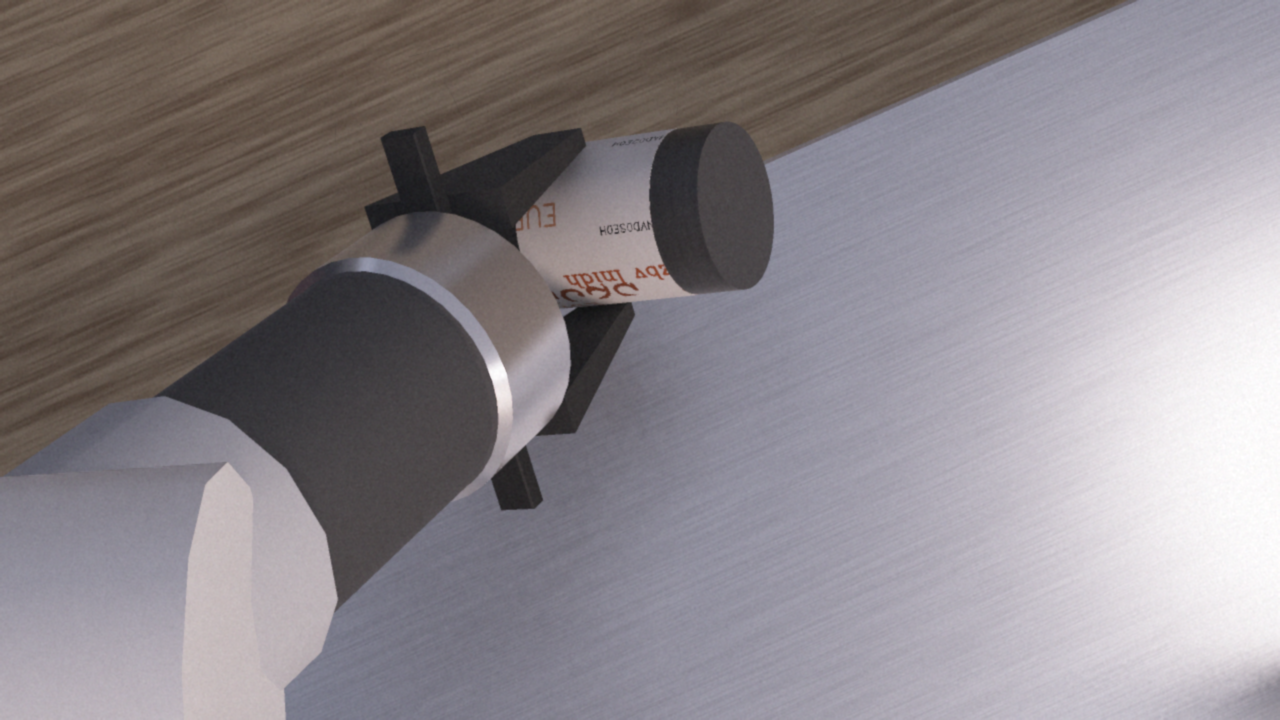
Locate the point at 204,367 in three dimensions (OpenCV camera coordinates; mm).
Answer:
(-97, 2, 451)

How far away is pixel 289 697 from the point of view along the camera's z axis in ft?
2.645

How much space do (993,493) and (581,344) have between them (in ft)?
0.967

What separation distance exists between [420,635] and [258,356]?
0.375 meters

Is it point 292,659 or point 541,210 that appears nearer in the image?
point 292,659

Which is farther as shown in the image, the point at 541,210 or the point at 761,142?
the point at 761,142

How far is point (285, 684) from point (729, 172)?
211 mm

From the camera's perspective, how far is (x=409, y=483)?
456 mm

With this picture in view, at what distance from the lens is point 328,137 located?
1.575 m

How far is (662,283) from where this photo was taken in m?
0.567

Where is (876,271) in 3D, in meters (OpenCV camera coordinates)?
(0.096, -0.036, 0.819)

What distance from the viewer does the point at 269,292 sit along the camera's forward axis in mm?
1565

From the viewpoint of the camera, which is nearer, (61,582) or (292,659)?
(61,582)

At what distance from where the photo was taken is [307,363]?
449mm

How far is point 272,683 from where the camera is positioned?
415 mm

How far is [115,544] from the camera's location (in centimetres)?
35.2

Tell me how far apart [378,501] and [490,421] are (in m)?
0.051

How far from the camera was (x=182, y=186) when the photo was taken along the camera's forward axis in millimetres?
1572

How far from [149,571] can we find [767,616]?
484mm

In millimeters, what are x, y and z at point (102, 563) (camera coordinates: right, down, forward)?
(-92, 35, 348)

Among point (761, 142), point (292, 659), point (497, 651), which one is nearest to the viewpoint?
point (292, 659)

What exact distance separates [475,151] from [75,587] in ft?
4.080

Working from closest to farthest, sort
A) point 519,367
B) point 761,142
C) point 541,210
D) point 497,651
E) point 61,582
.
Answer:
point 61,582 < point 519,367 < point 541,210 < point 497,651 < point 761,142
